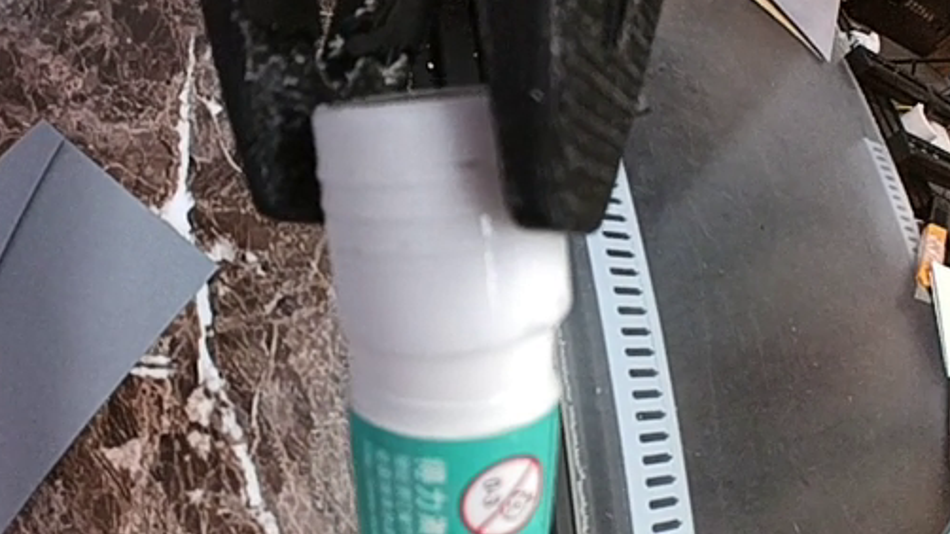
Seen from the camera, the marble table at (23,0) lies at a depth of 27 cm.
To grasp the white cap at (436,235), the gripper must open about 2 cm.
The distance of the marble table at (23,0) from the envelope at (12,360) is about 19 cm.
